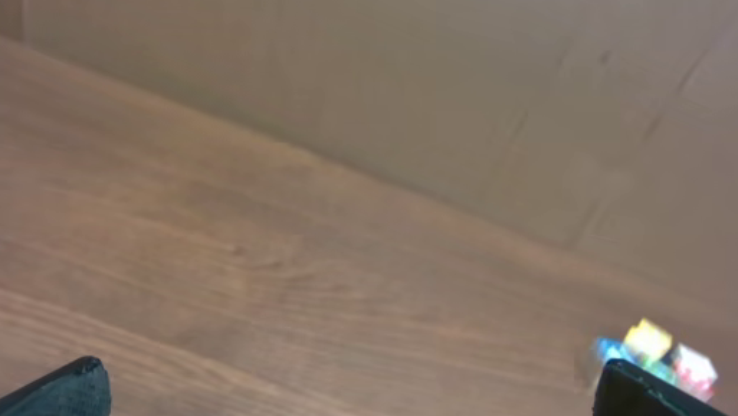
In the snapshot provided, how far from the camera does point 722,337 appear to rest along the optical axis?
58.0cm

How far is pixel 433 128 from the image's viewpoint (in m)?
0.60

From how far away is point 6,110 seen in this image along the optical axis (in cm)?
43.9

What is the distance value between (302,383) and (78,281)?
16.3 cm

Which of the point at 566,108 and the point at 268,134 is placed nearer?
the point at 566,108

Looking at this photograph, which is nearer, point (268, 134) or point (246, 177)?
point (246, 177)

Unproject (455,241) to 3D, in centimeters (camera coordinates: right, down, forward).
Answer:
(9.9, 3.9, 54.8)

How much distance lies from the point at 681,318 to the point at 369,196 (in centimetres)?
41.4

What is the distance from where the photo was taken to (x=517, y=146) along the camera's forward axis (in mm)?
601

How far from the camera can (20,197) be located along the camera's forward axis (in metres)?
0.34

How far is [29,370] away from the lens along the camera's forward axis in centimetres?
23.5

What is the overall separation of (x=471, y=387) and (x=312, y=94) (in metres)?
0.40

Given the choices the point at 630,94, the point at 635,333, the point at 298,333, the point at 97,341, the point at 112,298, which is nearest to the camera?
the point at 97,341

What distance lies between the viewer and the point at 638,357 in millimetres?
417

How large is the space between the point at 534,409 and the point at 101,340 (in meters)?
0.31

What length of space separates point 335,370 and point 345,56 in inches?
15.28

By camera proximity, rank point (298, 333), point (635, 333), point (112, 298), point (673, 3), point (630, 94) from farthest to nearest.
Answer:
point (630, 94)
point (673, 3)
point (635, 333)
point (298, 333)
point (112, 298)

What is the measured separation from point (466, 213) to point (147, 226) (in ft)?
1.32

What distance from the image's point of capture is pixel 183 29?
573 millimetres

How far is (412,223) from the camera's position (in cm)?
54.4

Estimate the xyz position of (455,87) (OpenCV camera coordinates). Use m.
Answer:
(0.104, -0.146, 0.575)

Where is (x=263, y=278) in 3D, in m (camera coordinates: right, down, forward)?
(-0.085, 0.057, 0.370)

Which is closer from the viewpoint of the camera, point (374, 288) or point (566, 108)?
point (374, 288)
